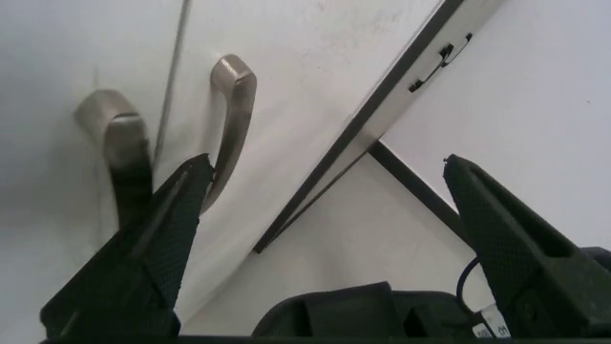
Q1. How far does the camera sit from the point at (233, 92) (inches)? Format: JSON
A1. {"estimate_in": 5.1}

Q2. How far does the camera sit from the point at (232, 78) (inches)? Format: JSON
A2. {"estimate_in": 5.0}

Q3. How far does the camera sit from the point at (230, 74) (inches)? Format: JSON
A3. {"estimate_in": 5.0}

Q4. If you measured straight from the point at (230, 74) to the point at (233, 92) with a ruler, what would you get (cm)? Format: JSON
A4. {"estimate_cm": 0.7}

